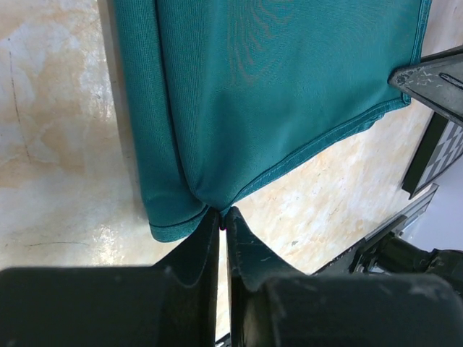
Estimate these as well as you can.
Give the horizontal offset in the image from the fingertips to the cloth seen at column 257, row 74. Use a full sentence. The lateral shift required before the jaws line up with the cloth seen at column 257, row 74 is 17 mm right.
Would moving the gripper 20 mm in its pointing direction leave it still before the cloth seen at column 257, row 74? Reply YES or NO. YES
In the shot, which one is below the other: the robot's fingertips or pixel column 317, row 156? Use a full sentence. The robot's fingertips appear below pixel column 317, row 156 in the shot.
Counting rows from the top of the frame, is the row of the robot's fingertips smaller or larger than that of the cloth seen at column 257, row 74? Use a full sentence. The row number is larger for the robot's fingertips.
